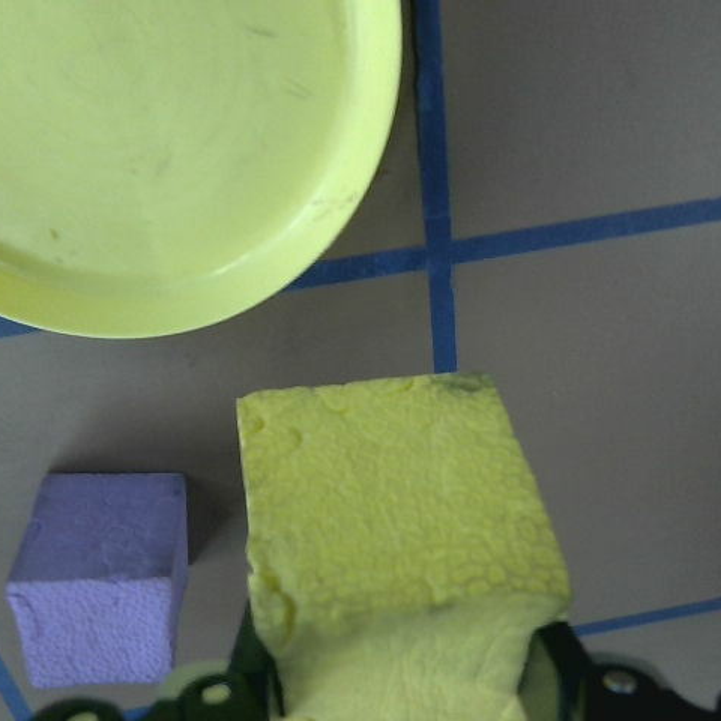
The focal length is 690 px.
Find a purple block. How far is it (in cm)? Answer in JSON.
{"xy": [96, 579], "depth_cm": 23.8}
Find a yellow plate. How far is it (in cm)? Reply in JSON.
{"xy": [110, 168], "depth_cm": 22.6}
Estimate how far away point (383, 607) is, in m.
0.119
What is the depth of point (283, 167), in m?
0.230
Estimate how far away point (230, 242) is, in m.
0.238
